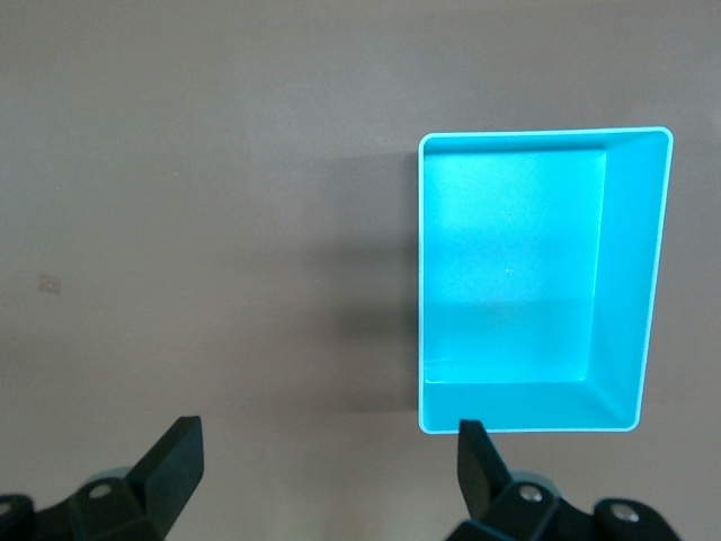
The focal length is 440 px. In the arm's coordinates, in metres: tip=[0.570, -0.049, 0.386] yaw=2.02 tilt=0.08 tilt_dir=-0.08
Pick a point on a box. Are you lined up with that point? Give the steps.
Box: pixel (630, 281)
Where the gripper would land: (363, 263)
Offset right in the picture ≈ 0.291 m
Offset up in the picture ≈ -0.009 m
Picture right, in the arm's axes = (cos(yaw), sin(yaw)) = (cos(2.02), sin(2.02)) = (-0.434, 0.901)
Picture up, in the arm's axes = (-sin(yaw), cos(yaw)) = (-0.901, -0.434)
Move = offset right × picture right + offset up × picture up = 0.291 × (-0.434, 0.901) + (-0.009) × (-0.901, -0.434) = (-0.118, 0.266) m
Target = tip + move = (0.570, -0.049) + (-0.118, 0.266) = (0.452, 0.217) m
Distance to move = √((-0.118)² + 0.266²) = 0.291 m
Lined up (within 0.02 m)? 0.291 ≥ 0.02, so no
